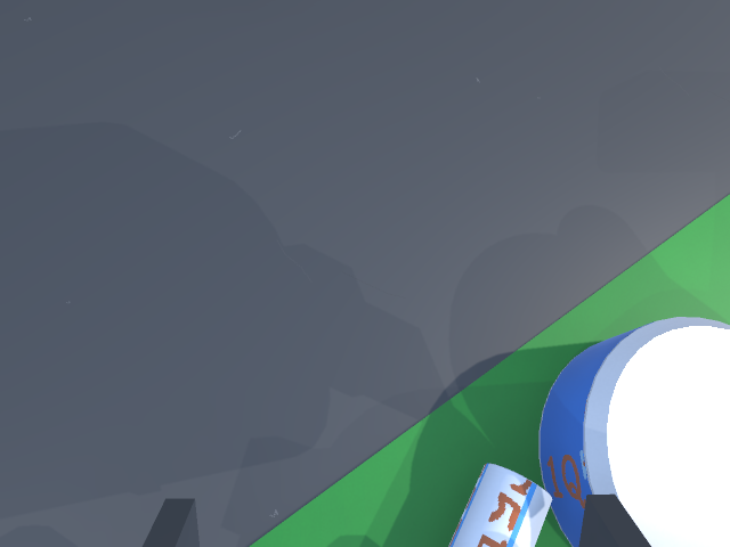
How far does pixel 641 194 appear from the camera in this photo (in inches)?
8.58

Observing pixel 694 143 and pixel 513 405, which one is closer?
pixel 513 405

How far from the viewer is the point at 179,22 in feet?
0.683

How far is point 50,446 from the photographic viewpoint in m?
0.151

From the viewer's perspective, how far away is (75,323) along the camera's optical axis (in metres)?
0.163

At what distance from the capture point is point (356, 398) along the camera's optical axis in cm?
17.0

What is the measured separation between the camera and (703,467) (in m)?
0.144

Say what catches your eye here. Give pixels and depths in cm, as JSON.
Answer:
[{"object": "can", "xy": [645, 432], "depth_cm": 14.5}]

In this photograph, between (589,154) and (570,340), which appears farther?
(589,154)

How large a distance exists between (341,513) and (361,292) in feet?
0.229

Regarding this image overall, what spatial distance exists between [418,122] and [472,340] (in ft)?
0.294

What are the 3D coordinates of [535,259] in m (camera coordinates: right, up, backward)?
(0.064, 0.005, -0.199)

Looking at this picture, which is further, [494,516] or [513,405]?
[513,405]

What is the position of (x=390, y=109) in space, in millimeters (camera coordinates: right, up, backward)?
(10, 65, -211)

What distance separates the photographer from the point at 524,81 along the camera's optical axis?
22.8 cm

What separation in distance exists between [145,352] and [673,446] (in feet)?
0.510

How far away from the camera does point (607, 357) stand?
0.155 m

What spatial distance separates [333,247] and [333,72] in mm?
77
